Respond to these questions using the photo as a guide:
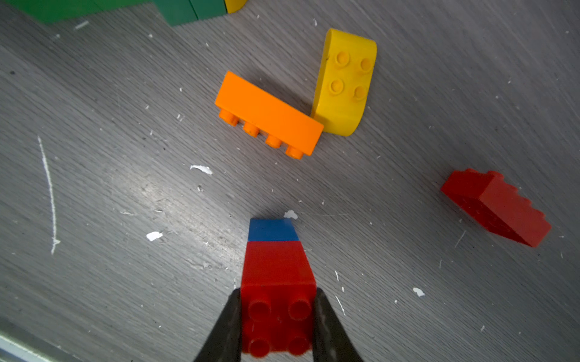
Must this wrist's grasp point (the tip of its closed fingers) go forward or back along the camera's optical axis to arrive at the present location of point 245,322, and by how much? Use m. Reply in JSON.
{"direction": "back", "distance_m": 0.017}

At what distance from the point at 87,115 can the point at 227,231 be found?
0.119m

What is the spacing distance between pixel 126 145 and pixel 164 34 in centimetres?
7.4

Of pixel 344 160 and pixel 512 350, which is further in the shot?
pixel 512 350

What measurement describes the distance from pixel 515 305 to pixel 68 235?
0.382m

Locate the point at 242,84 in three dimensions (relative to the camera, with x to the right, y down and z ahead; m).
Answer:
(-0.021, -0.051, 0.112)

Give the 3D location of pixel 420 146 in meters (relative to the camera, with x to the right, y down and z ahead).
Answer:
(0.111, -0.027, 0.159)

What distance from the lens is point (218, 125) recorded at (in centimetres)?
14.4

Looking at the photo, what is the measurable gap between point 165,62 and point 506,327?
0.360 metres

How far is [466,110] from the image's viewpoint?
159 millimetres

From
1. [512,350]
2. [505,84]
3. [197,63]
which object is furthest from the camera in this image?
[512,350]

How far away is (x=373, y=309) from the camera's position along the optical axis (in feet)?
0.577

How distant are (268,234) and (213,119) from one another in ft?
0.274

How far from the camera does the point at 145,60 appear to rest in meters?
0.135

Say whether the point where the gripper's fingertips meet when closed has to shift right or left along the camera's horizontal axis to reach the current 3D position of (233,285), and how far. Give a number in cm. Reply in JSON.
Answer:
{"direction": "left", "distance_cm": 3.8}

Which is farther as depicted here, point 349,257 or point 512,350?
point 512,350

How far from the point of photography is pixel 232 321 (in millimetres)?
68

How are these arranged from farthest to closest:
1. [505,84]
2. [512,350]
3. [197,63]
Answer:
[512,350] > [505,84] > [197,63]

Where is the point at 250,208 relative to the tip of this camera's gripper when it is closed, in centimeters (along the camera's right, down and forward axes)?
(-2.3, -3.2, 5.9)

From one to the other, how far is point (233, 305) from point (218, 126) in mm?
109

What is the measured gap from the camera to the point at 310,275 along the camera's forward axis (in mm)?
86

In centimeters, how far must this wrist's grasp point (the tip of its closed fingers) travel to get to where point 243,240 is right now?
6.9

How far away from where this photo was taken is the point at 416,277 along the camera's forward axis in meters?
0.175

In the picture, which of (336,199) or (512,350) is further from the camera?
(512,350)

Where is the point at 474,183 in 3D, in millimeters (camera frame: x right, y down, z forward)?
(138, 0, 144)

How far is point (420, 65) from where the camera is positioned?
0.495ft

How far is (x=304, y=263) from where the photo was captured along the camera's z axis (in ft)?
0.308
